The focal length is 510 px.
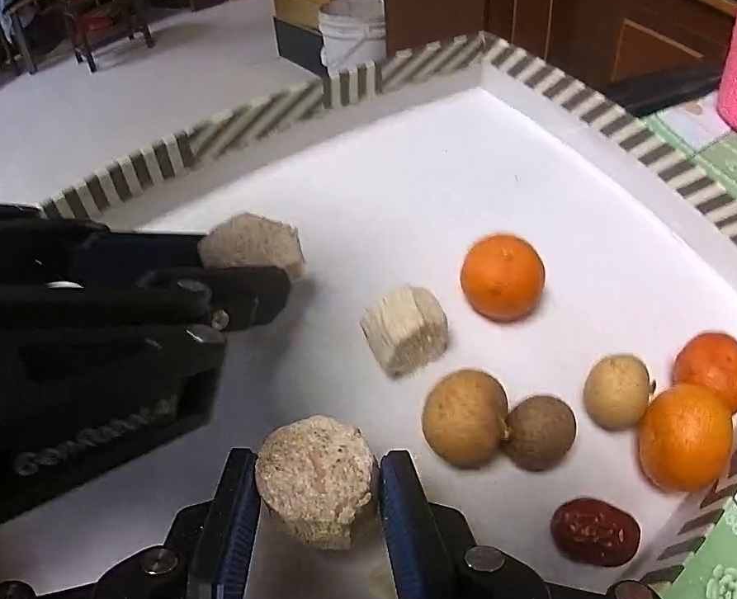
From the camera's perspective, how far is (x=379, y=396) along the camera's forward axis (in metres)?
0.161

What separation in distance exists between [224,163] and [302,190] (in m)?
0.036

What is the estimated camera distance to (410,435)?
15.3 centimetres

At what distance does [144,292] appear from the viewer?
0.099 metres

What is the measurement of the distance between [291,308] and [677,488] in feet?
0.477

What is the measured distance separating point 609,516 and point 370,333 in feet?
0.301

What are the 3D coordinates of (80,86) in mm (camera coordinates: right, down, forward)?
(-1505, -1183, 2238)

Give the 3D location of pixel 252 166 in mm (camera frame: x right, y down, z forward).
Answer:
(-52, -61, 221)

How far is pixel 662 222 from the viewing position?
0.214 metres

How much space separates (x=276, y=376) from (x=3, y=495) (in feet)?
0.383

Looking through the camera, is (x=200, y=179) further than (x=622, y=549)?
Yes

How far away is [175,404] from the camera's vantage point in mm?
82

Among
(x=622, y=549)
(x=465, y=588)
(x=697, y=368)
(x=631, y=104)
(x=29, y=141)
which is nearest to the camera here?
(x=465, y=588)

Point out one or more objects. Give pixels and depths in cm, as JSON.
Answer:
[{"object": "pale cut chunk", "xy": [403, 329], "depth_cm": 15.1}, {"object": "red date", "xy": [593, 531], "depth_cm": 12.1}]

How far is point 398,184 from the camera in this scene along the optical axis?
223 millimetres

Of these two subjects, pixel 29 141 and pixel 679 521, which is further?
pixel 29 141

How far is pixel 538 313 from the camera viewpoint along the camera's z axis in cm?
18.3

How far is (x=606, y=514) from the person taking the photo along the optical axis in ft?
0.406
